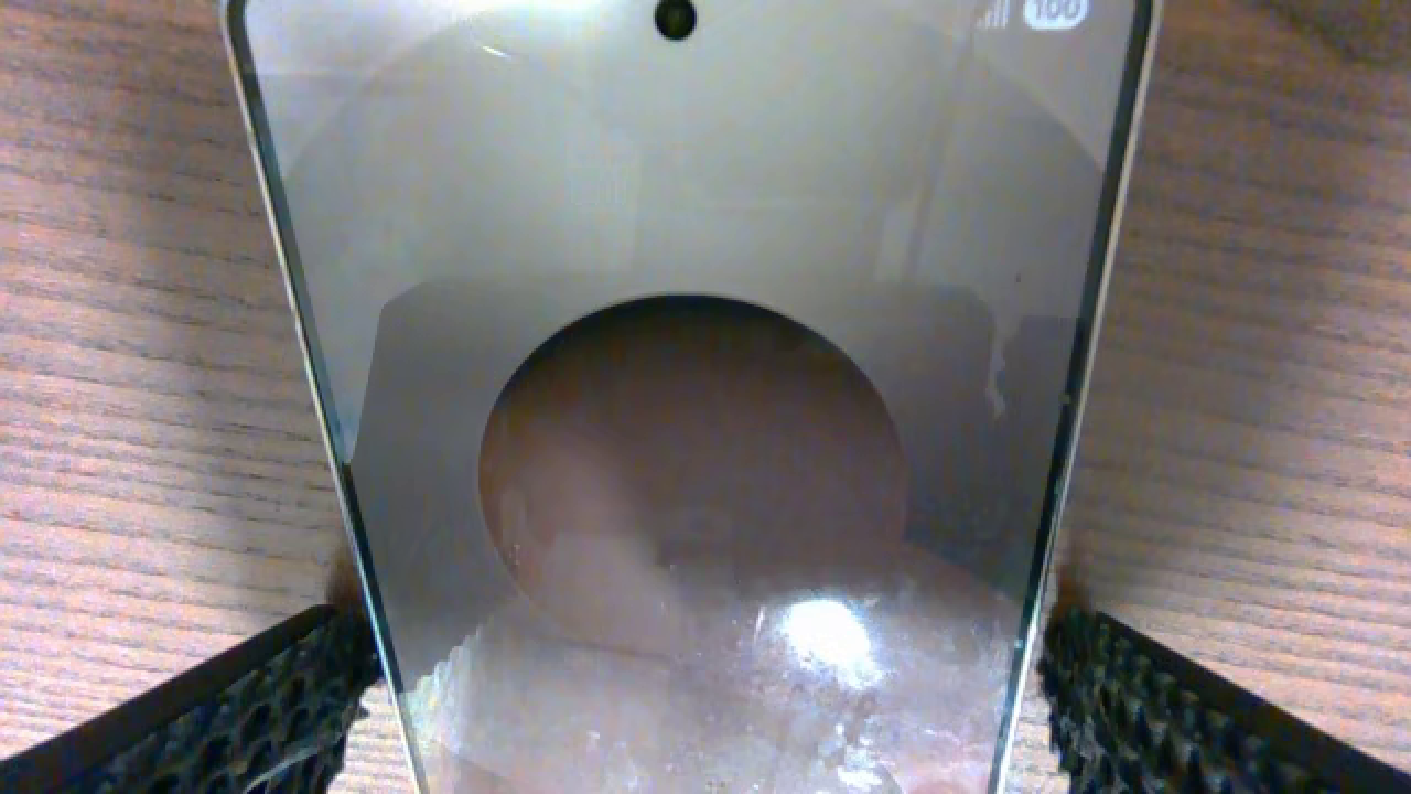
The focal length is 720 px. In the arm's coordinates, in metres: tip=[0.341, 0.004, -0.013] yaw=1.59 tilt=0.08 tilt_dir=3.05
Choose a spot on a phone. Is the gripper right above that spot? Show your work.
Phone: at (697, 234)
Spot straight below the gripper: (704, 651)
Error right in the picture ≈ -0.001 m
Error up in the picture ≈ 0.055 m
Picture right, in the arm's axes = (cos(yaw), sin(yaw)) = (cos(1.59), sin(1.59)) = (-0.019, 1.000)
Picture up, in the arm's axes = (-sin(yaw), cos(yaw)) = (-1.000, -0.019)
Move = error right × picture right + error up × picture up = -0.001 × (-0.019, 1.000) + 0.055 × (-1.000, -0.019) = (-0.055, -0.002) m
Goal = tip + move = (0.341, 0.004) + (-0.055, -0.002) = (0.286, 0.002) m
Length of the move = √((-0.055)² + (-0.002)²) = 0.055 m
Lined up (within 0.02 m)? 0.055 ≥ 0.02, so no
